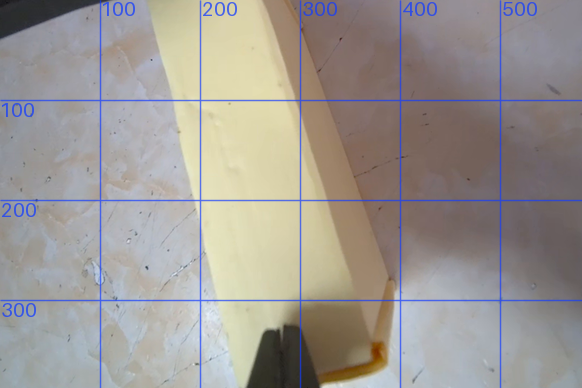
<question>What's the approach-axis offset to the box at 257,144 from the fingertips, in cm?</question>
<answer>3.7cm.</answer>
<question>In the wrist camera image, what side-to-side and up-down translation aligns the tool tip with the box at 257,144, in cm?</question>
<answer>0.4cm to the left, then 3.9cm up.</answer>
